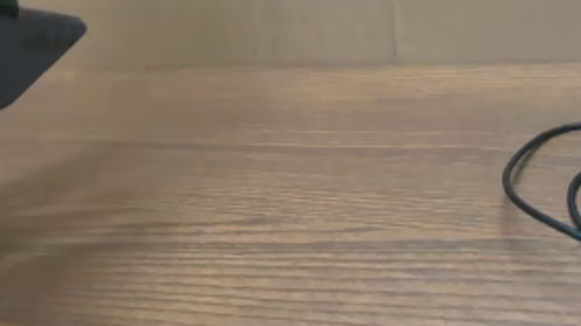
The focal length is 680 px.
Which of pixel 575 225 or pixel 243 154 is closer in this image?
pixel 575 225

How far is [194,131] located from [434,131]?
0.689 feet

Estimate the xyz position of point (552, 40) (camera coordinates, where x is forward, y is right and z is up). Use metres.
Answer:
(0.584, 0.233, 0.109)

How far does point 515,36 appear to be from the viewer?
59.5 cm

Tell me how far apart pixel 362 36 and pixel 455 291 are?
1.115 ft

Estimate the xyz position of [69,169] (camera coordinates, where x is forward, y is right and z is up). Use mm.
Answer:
(573, -185, -4)

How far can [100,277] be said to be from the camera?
438mm

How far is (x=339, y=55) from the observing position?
2.193 ft

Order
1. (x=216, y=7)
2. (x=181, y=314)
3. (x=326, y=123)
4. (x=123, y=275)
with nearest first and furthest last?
(x=181, y=314) → (x=123, y=275) → (x=326, y=123) → (x=216, y=7)

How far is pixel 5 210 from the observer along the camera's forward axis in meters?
0.532

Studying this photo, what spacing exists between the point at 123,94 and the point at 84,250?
266 mm

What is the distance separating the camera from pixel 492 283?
0.373 metres

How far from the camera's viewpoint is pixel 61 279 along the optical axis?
1.453 ft

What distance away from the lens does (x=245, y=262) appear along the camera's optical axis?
427mm

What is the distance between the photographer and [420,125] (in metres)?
0.535

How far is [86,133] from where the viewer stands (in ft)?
2.067

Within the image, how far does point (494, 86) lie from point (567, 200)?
7.05 inches

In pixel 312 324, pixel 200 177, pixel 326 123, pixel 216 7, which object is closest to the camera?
pixel 312 324

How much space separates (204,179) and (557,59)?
0.330m

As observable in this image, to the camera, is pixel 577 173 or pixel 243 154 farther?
pixel 243 154

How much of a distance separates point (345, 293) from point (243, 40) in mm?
381

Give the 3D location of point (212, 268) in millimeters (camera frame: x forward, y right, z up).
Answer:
(426, -48, -64)

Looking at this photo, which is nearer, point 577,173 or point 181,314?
point 181,314
